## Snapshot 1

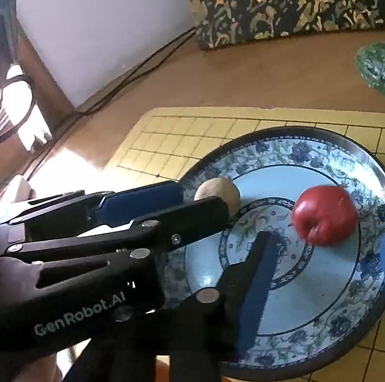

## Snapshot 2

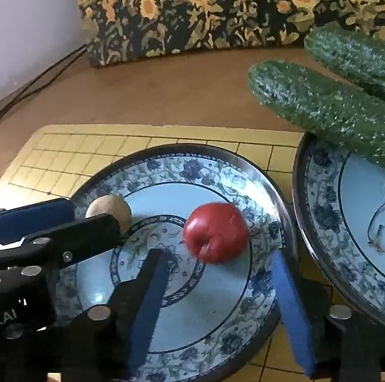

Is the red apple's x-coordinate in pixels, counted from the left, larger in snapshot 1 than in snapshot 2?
yes
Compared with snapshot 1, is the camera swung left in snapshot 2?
no
